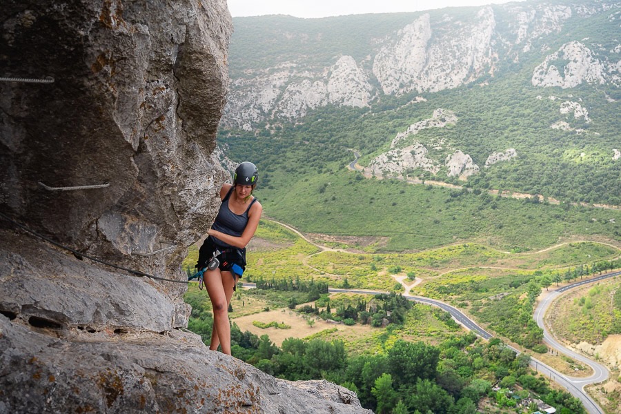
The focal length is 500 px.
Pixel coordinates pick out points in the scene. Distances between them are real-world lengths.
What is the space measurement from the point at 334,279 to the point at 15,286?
7093 cm

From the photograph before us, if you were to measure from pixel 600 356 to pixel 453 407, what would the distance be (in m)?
21.2

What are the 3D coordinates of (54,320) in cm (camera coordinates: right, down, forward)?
(-263, 117, 517)

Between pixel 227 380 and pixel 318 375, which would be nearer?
pixel 227 380

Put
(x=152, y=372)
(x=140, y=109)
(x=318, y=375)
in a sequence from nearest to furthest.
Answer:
(x=152, y=372)
(x=140, y=109)
(x=318, y=375)

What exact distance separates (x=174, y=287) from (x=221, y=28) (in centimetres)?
443

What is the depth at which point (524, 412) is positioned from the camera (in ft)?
128

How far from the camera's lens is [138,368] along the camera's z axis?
482 centimetres

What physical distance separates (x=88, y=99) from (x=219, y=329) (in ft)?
12.9

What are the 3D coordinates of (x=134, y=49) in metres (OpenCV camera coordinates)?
(-1.84, -1.65, 5.26)

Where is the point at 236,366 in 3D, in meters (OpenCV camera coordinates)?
(-0.92, 1.97, 6.23)

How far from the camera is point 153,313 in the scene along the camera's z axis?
6867 mm

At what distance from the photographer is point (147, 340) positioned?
6.32 meters

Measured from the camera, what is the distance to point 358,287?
71562mm

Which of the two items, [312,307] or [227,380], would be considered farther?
[312,307]

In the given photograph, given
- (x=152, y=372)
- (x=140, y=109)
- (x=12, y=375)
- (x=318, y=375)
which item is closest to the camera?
(x=12, y=375)

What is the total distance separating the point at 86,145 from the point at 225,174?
10.6 ft

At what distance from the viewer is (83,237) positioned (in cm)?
631

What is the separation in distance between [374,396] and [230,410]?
125 ft

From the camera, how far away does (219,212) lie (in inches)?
295

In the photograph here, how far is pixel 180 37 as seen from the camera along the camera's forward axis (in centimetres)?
616

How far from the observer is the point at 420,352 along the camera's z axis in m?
44.3

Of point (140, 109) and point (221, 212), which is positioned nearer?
point (140, 109)
